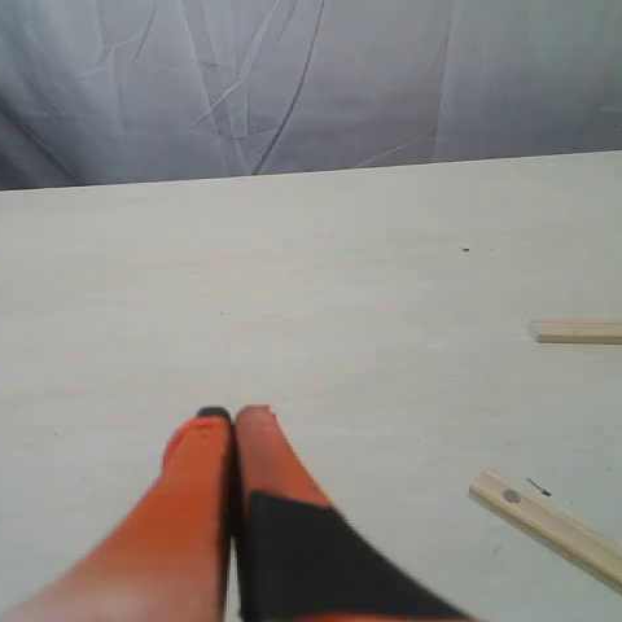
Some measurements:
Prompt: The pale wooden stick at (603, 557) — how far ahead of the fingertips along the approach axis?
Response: Approx. 13.2cm.

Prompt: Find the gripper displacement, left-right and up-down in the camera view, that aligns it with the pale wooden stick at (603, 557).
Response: Translate 17.1cm to the right and 15.1cm down.

